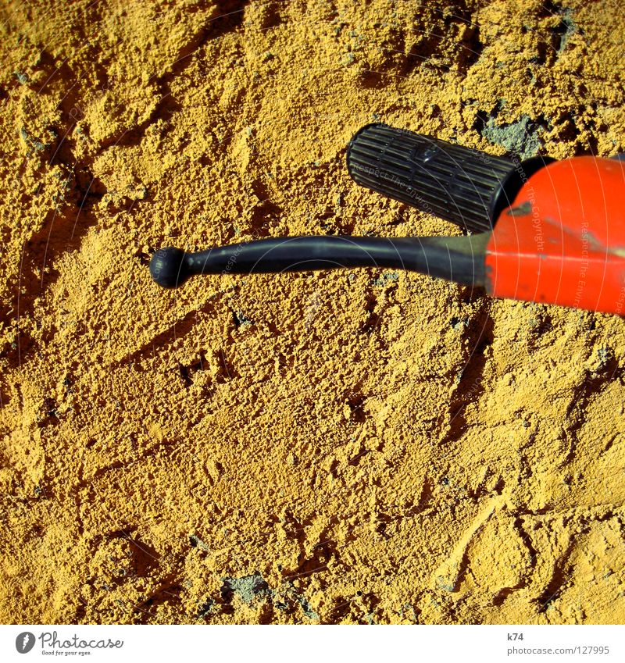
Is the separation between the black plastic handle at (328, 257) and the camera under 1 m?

Yes.

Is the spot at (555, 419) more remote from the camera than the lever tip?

Yes.

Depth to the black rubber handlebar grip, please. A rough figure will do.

Roughly 0.43 m from the viewpoint.

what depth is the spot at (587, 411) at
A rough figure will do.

0.49 m or so.

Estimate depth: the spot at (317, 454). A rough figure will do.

Its depth is about 0.49 m.

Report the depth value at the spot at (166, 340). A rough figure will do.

Estimated at 0.46 m.

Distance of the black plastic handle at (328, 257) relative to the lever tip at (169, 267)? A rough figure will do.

It's about 0.07 m.

